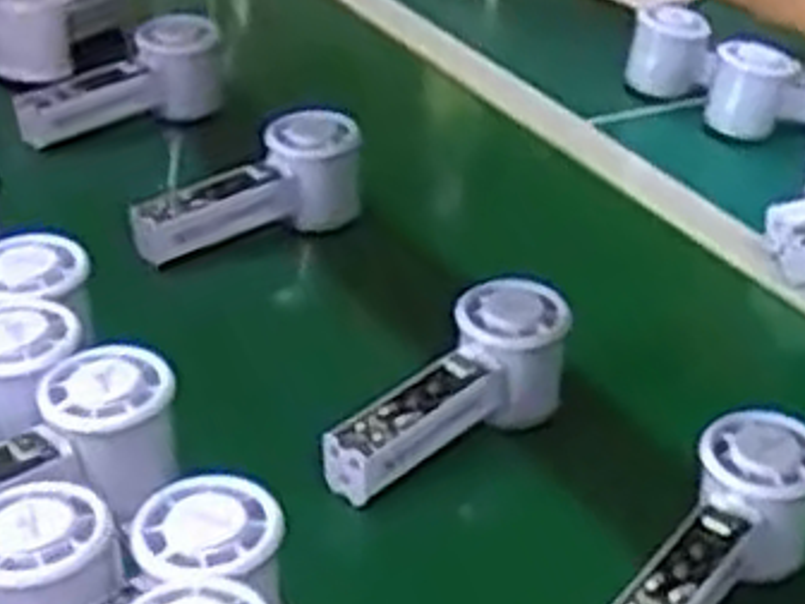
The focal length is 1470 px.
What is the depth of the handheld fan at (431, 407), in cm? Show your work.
Edge pixels: (561, 295), (352, 508)
Actual span ≈ 14.9 cm
Span in pixels = √((561 − 352)² + (508 − 295)²) = 298 px
Depth = focal length × actual span / span in pixels = 1470 × 14.9 / 298 = 73.5 cm
